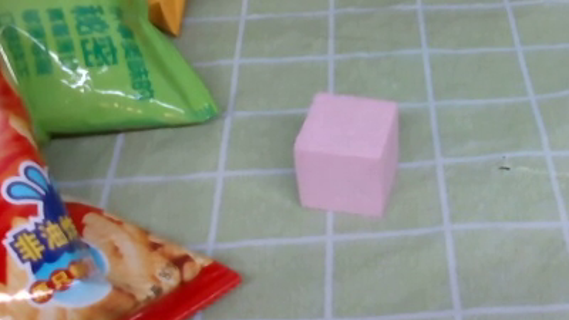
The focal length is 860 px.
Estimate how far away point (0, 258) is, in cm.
27.9
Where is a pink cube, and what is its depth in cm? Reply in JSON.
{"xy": [349, 154], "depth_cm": 34.7}
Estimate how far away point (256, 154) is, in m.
0.398
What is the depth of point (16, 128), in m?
0.306
